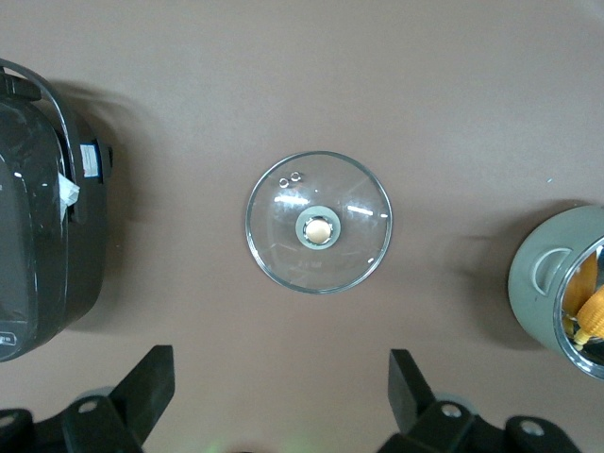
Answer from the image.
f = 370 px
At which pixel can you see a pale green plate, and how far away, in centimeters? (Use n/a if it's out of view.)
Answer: n/a
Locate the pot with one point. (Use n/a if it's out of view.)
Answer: (543, 284)
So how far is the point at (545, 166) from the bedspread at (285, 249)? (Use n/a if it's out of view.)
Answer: n/a
